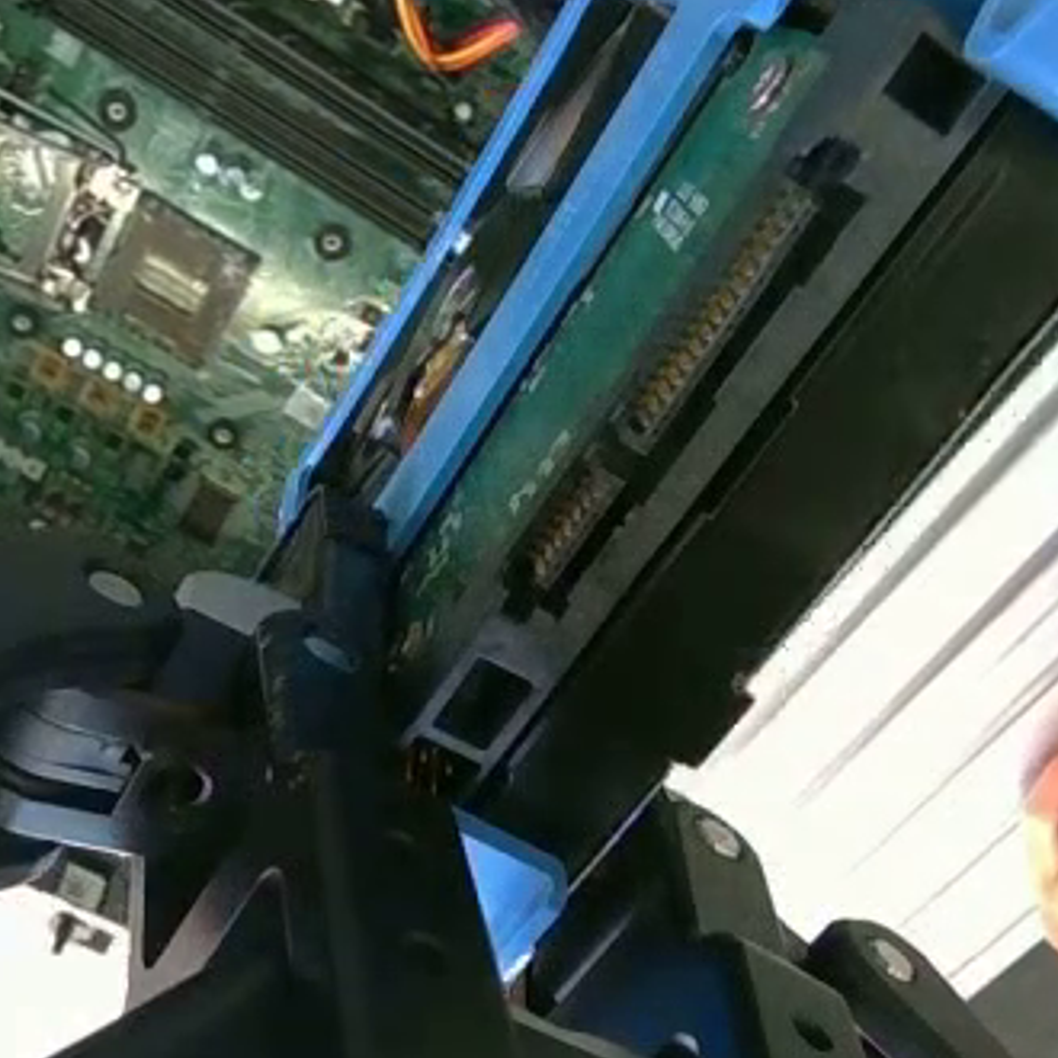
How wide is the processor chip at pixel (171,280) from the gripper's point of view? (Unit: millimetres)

42 mm

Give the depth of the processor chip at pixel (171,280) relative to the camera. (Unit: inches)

16.0 in

